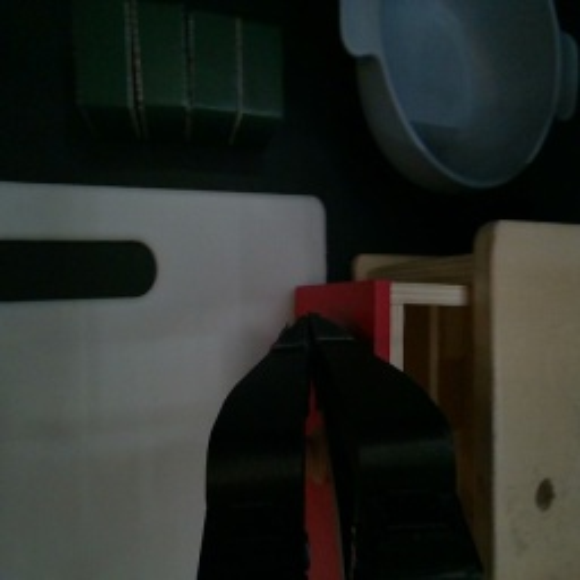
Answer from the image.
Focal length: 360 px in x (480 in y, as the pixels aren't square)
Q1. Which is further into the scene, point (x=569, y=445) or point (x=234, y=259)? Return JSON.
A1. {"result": "point (x=234, y=259)"}

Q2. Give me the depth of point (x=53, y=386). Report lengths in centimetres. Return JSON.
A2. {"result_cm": 17.5}

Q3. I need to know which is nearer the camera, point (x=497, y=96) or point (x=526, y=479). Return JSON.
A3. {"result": "point (x=526, y=479)"}

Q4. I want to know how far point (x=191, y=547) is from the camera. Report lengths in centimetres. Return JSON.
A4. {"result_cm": 19.2}

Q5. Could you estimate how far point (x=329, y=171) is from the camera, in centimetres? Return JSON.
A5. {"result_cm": 22.5}

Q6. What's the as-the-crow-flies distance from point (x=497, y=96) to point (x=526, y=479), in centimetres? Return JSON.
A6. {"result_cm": 20.8}

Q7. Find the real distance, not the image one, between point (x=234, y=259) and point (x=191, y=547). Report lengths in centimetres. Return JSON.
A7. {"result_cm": 12.1}

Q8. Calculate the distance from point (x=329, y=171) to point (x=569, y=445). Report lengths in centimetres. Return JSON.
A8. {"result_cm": 15.9}

